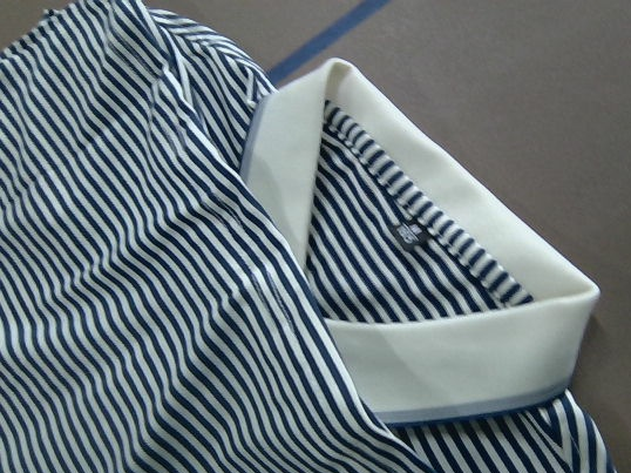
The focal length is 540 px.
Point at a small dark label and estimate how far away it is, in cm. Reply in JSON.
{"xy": [411, 235], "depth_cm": 23.7}
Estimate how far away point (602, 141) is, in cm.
23.5
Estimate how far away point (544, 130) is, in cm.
24.2
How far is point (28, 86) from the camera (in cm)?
30.5
